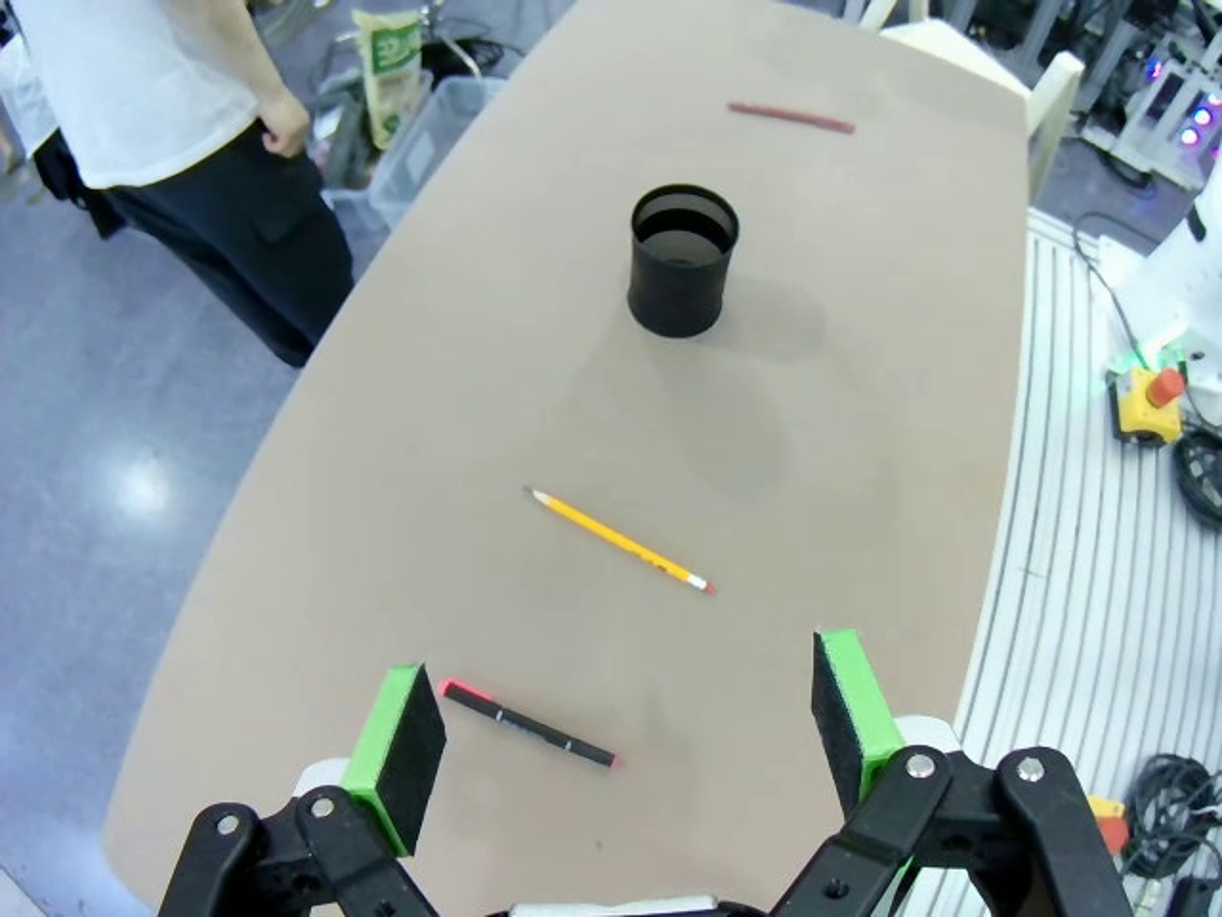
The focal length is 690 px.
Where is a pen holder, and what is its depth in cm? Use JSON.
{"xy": [684, 230], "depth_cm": 54.6}
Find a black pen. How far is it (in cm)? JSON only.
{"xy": [461, 692], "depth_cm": 46.6}
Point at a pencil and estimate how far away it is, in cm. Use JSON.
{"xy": [548, 501], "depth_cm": 52.1}
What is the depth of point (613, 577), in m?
0.505
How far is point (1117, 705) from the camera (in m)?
0.577
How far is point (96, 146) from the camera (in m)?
0.700
